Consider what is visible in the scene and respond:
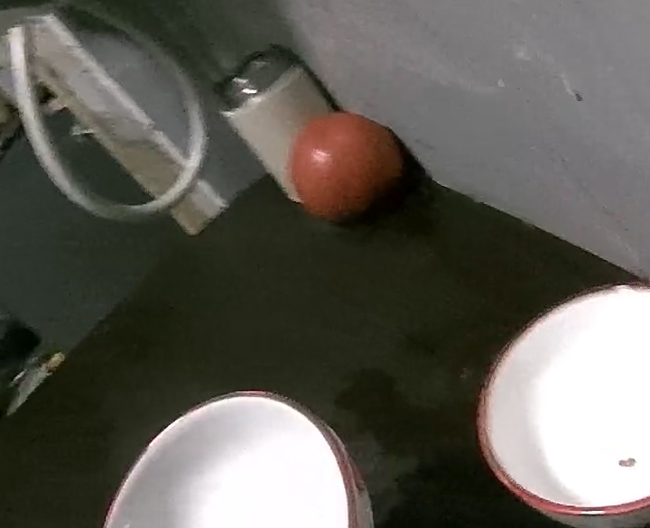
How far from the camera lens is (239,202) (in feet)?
1.906

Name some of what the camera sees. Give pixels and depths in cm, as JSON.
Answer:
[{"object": "metal lid", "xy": [260, 77], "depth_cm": 46.0}, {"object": "red-brown ball", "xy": [346, 165], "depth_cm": 40.7}]

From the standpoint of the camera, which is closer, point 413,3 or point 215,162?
point 413,3

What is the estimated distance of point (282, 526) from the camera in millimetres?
167

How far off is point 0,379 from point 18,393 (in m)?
0.079

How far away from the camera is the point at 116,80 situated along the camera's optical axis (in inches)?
29.82

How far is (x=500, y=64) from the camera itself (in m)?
0.257

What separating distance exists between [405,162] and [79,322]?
3.062ft

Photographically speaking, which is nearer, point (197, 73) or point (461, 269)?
point (461, 269)

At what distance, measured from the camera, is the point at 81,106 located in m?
0.772

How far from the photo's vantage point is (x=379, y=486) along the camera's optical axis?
26.3 centimetres

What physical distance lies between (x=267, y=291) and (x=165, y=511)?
26.7cm

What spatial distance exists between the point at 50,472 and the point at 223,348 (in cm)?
16.9

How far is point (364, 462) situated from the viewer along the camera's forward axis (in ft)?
0.915

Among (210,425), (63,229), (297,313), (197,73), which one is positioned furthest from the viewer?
(63,229)

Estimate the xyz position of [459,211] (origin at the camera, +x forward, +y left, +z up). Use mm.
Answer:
(379, -76, 31)

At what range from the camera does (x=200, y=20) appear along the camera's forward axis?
61.7 centimetres

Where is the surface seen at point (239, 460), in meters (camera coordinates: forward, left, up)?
(0.178, 0.024, -0.054)
